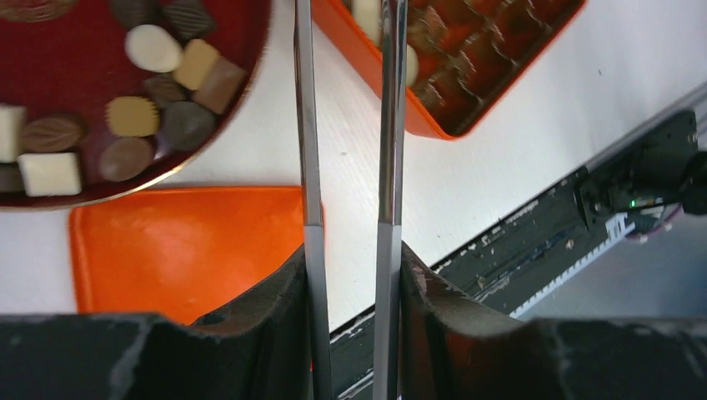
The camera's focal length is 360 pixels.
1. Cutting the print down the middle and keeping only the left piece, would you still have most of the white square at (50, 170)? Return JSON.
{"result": "yes"}
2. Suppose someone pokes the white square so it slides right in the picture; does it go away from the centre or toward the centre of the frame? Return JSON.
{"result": "toward the centre"}
